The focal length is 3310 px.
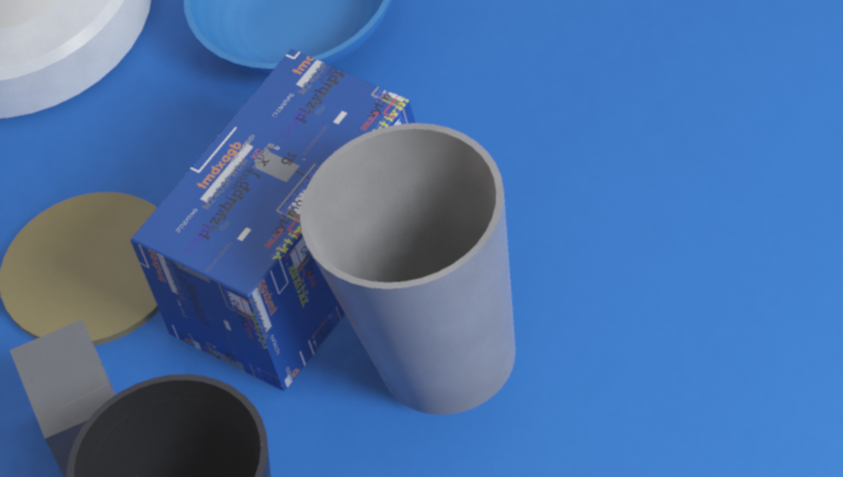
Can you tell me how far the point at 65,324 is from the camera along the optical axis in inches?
58.96

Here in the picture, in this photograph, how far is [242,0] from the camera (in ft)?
5.228

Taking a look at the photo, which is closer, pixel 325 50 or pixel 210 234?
pixel 210 234

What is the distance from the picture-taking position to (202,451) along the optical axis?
55.32 inches

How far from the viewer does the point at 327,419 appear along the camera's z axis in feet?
4.742

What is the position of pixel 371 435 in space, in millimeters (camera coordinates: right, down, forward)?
(-22, 86, 1436)

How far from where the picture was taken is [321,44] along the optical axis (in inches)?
61.83

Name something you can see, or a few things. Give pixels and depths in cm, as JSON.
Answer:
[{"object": "box", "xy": [249, 224], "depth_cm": 142.4}, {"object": "coaster", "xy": [80, 268], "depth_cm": 151.5}]

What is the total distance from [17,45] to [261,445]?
12.00 inches

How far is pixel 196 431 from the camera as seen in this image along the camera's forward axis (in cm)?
139.7

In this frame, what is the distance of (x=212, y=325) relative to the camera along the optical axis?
1449 millimetres

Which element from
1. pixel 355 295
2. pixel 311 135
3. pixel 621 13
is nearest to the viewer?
pixel 355 295

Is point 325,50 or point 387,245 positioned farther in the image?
point 325,50

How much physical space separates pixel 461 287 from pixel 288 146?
133mm

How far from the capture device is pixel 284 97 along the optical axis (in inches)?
57.59

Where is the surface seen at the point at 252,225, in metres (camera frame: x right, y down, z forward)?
(-0.073, -0.006, 1.423)

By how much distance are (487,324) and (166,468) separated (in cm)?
15.1

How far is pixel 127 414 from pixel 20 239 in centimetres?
17.8
